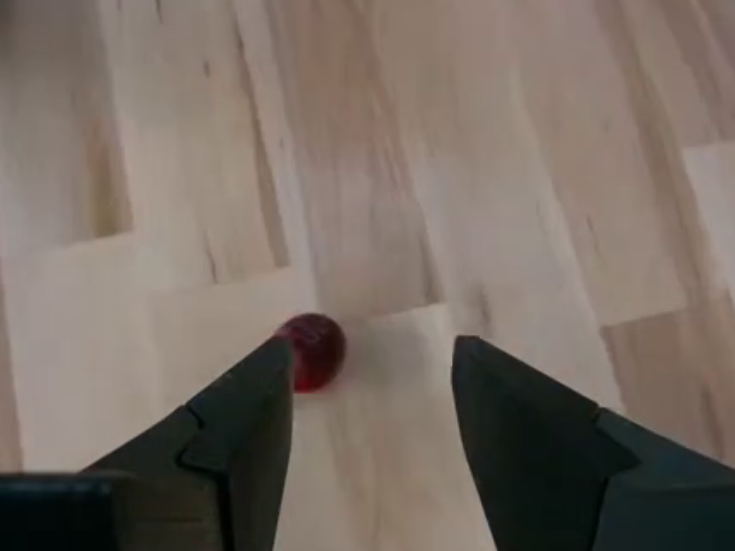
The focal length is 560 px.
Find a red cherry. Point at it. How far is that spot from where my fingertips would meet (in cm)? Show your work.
Where the fingertips would meet: pixel (383, 365), depth: about 11.0 cm
Red cherry: pixel (312, 331), depth: about 15.4 cm
Ahead = object depth - fingertip depth = 15.4 - 11.0 = 4.4 cm
Right of the fingertips: about -1.6 cm
Down from the fingertips: about -0.2 cm
Distance = sqrt(ahead^2 + right^2 + down^2) = sqrt(4.4^2 + (-1.6)^2 + (-0.2)^2) = 4.7 cm
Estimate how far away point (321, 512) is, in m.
0.16
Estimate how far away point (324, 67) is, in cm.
18.9
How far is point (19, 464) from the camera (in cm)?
16.5
